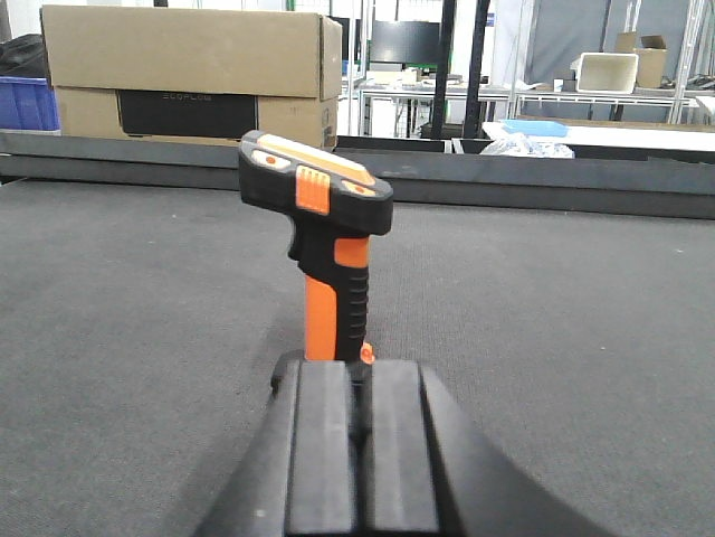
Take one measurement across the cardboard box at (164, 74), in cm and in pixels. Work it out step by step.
Physical size ≈ 50.3 cm
Edges: (51, 71), (340, 80)
Size in the image = √((340 − 51)² + (80 − 71)²) = 289 px
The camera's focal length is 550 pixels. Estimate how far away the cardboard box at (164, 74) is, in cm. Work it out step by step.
Depth = focal length × physical size / size in the image = 550 × 50.3 / 289 = 95.7 cm
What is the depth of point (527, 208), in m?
0.92
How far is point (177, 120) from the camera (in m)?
0.99
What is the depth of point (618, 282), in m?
0.62
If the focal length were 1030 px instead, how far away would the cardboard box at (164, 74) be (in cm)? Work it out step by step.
Depth = focal length × physical size / size in the image = 1030 × 50.3 / 289 = 179.3 cm
